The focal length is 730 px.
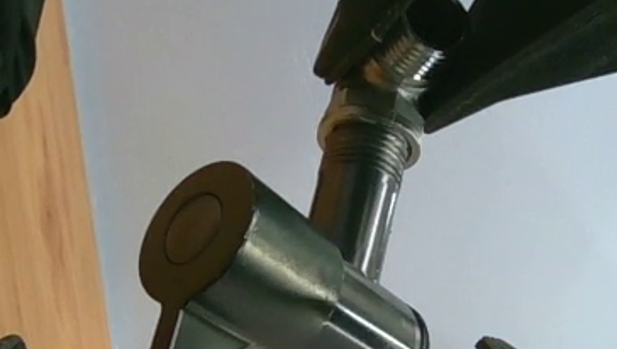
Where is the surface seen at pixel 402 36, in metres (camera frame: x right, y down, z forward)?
(0.020, -0.030, 0.166)

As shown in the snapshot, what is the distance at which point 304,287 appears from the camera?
0.132m

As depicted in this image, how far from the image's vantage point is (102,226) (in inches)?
29.39

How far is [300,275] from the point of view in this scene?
0.434ft

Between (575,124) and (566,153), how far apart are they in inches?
1.23

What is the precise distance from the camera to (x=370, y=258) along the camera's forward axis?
0.160 m

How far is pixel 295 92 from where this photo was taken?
76.3cm

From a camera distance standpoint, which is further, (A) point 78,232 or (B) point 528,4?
(A) point 78,232

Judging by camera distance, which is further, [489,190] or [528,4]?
[489,190]

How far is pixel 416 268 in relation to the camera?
783mm

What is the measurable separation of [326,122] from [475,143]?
0.629m

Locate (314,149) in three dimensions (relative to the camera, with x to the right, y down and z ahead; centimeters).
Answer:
(0.5, -2.4, 76.7)

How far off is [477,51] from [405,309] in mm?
60

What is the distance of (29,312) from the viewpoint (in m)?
0.498

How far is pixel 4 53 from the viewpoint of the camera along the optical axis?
424 millimetres

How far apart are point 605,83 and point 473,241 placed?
0.705ft

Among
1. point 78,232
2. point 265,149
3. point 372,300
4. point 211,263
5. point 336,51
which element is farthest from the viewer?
point 265,149

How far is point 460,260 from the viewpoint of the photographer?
0.788 metres

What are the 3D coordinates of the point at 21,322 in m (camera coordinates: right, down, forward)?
(-0.195, 0.100, 0.479)

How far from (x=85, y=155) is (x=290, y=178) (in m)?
0.211

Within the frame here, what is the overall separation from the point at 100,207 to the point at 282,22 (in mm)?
264

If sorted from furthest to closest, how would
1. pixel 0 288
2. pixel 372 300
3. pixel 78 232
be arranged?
pixel 78 232
pixel 0 288
pixel 372 300

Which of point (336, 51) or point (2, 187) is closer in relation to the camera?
point (336, 51)
